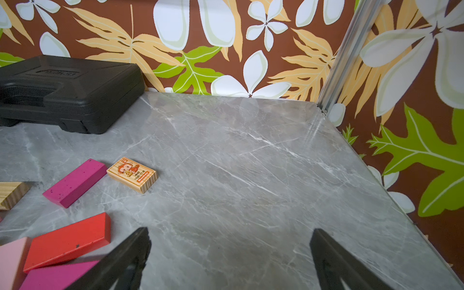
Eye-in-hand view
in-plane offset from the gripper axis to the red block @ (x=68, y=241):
Left by 6.3 inches, then down by 2.5 inches.
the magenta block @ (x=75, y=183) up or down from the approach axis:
Down.
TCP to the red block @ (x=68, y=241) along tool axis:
1.6 inches.
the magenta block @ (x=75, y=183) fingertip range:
8.8 inches.
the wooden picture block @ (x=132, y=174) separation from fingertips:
7.3 inches.
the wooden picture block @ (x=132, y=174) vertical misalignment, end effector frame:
Down by 1.8 inches.
